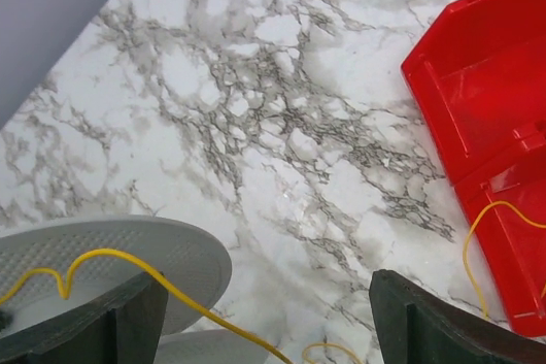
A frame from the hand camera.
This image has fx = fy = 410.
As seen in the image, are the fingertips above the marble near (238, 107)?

No.

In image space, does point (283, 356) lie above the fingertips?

No.

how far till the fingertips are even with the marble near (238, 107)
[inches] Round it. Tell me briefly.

The along-axis distance from the fingertips to the marble near (238, 107) works out to 12 inches.

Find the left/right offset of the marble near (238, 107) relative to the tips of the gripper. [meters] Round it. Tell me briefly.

The off-center distance of the marble near (238, 107) from the gripper centerline is 0.04 meters left.

